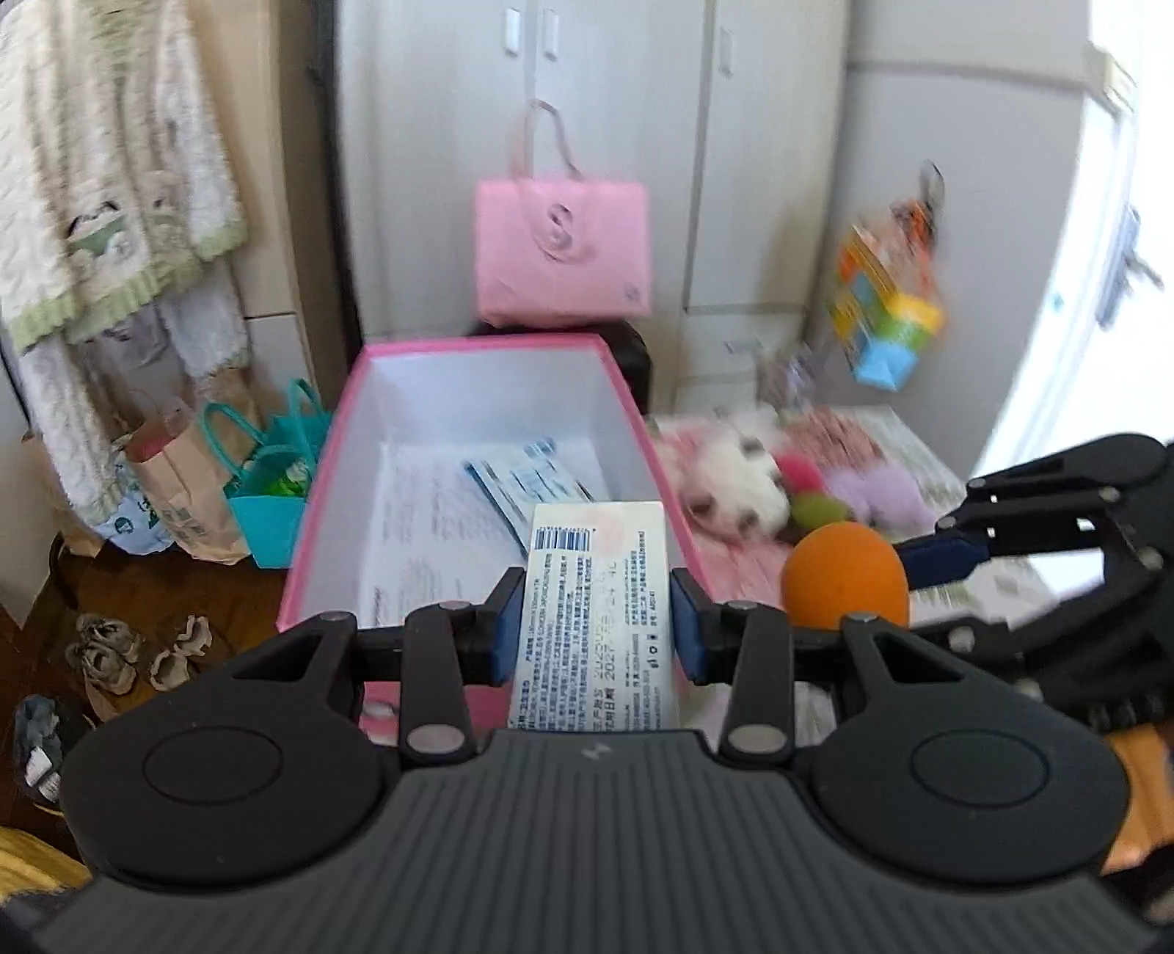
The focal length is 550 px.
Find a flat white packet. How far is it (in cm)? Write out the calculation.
Location: (599, 610)
Edge pixels: (521, 617), (670, 615)
Apparent span = sqrt((670 - 521)^2 + (617 - 615)^2) = 149 px
True span: about 3.5 cm
Depth = focal length * true span / apparent span = 550 * 3.5 / 149 = 12.9 cm
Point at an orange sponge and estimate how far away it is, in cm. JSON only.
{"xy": [845, 577], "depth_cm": 15.0}
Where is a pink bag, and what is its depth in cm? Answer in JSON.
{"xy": [563, 251], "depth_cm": 93.3}
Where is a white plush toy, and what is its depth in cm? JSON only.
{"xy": [735, 478], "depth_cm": 39.6}
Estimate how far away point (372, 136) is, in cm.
81.7
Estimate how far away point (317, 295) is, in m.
1.137
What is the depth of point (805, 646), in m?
0.090
